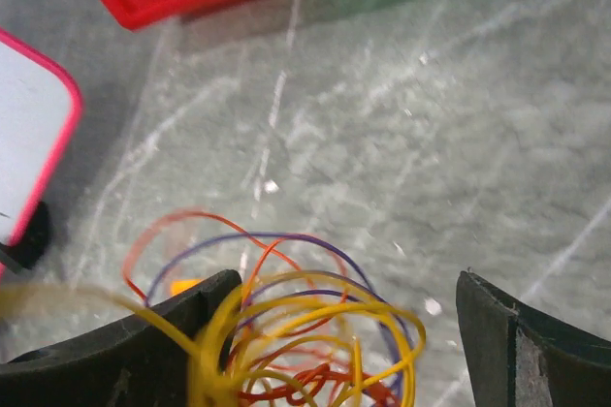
the pink clipboard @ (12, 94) side-to-side offset from the jaws (centimeters; count right as positive):
-22
fingertips to the pink clipboard along approach axis (centimeters):
16
